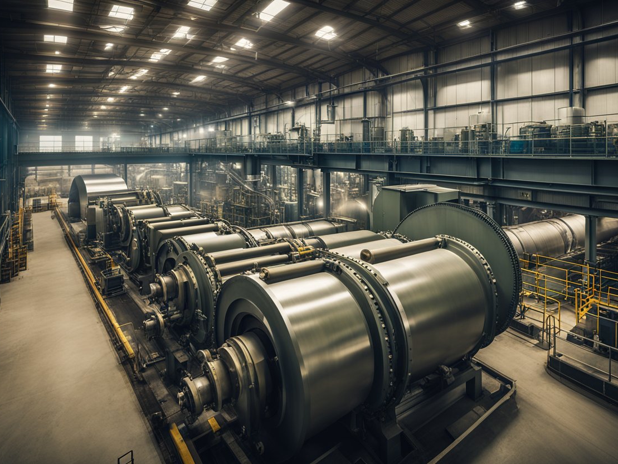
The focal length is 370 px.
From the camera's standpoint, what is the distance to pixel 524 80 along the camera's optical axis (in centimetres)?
1583

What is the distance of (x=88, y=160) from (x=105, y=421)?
28.5 m

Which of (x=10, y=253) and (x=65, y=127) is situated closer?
(x=10, y=253)

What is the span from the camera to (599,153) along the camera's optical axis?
10647 millimetres

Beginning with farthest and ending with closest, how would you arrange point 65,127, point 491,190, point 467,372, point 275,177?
1. point 65,127
2. point 275,177
3. point 491,190
4. point 467,372

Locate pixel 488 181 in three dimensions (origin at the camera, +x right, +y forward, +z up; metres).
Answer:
(6.18, 12.48, 1.73)

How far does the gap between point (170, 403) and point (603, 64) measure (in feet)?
58.0

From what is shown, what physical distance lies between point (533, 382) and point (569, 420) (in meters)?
1.15

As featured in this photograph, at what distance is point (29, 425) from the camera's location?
20.5 feet

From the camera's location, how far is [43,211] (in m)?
33.4

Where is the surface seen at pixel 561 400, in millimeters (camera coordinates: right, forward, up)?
(4584, 6573, -3042)

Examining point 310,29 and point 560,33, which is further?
point 310,29

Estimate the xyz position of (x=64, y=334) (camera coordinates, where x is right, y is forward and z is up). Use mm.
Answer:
(-6322, 9580, -2659)

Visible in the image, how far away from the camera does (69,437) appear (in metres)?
5.93

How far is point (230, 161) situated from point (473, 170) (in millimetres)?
20082

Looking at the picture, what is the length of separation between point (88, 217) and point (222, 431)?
55.9 feet

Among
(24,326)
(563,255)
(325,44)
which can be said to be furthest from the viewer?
(325,44)

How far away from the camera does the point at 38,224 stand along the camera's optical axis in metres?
26.5

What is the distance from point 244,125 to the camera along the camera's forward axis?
39106mm

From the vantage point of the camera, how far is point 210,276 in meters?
6.72

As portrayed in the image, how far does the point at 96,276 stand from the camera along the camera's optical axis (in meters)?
14.6

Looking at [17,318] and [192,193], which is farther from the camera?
[192,193]

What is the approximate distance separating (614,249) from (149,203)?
832 inches
